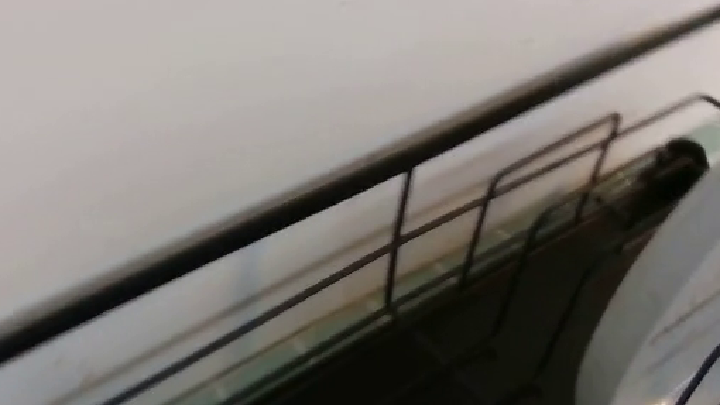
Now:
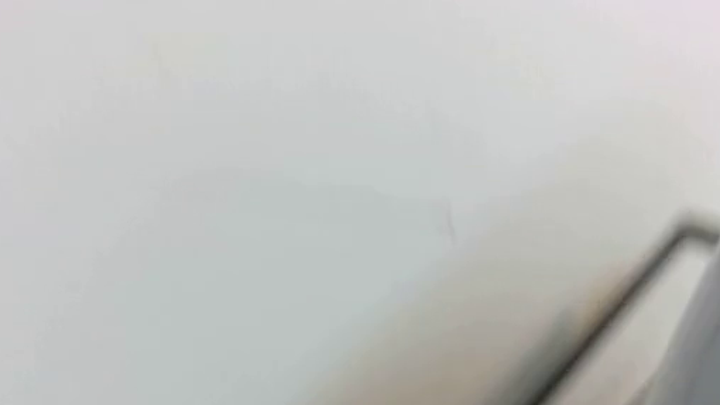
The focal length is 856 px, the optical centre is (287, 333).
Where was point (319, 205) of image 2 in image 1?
out of view
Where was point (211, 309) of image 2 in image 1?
out of view
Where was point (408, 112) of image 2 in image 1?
out of view
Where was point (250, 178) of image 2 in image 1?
out of view
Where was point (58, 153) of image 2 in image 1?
out of view
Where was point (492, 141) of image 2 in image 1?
out of view
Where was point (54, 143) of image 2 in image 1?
out of view
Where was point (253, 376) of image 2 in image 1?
out of view
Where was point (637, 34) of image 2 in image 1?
out of view
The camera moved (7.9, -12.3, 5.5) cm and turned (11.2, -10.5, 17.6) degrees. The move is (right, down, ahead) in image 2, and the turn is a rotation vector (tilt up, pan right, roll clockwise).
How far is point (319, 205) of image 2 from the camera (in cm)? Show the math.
In image 1: out of view, so can't triangulate
Depth by eye: about 29.8 cm
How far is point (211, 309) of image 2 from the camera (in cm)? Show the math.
In image 1: out of view, so can't triangulate
Depth by eye: about 28.6 cm
